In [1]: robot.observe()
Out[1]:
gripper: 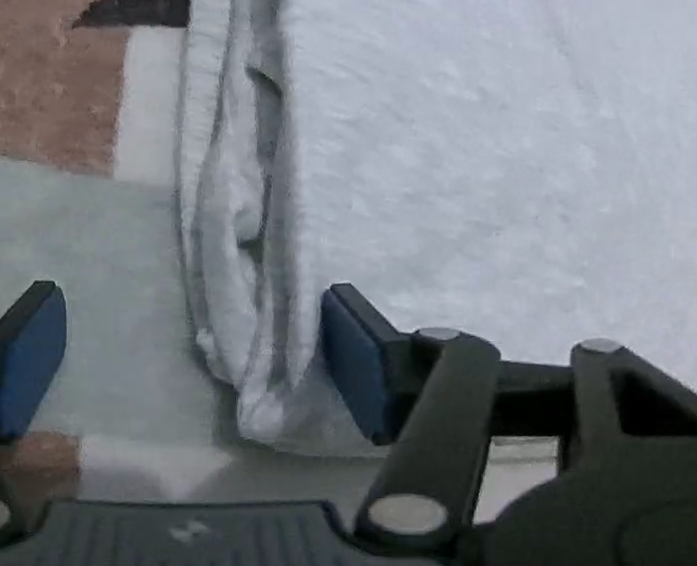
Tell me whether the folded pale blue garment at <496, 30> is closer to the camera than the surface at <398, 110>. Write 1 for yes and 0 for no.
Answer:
0
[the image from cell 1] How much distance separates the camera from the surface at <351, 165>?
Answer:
17.7 cm
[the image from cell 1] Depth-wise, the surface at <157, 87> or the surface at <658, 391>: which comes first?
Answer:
The surface at <658, 391>
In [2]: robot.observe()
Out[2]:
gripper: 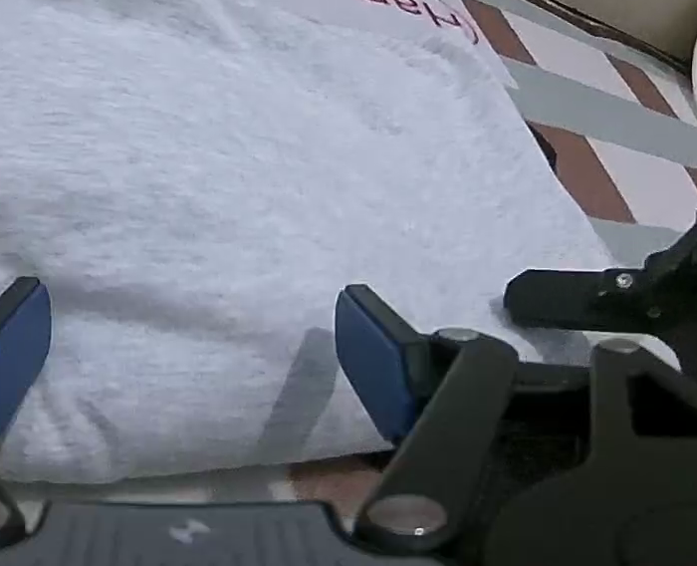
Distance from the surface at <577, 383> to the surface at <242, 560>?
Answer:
5.4 cm
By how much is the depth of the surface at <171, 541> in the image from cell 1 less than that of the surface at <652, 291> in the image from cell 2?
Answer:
13.8 cm
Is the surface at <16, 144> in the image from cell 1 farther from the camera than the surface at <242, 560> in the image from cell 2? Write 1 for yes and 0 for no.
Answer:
1
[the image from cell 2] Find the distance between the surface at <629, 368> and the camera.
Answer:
9.8 cm
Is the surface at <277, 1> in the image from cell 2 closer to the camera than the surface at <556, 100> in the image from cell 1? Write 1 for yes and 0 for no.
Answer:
0
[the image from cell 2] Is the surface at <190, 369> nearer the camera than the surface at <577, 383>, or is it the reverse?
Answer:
The surface at <577, 383>
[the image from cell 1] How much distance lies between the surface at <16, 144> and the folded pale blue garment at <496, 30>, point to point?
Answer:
14.9 cm
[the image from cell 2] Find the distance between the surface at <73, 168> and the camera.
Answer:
15.7 cm
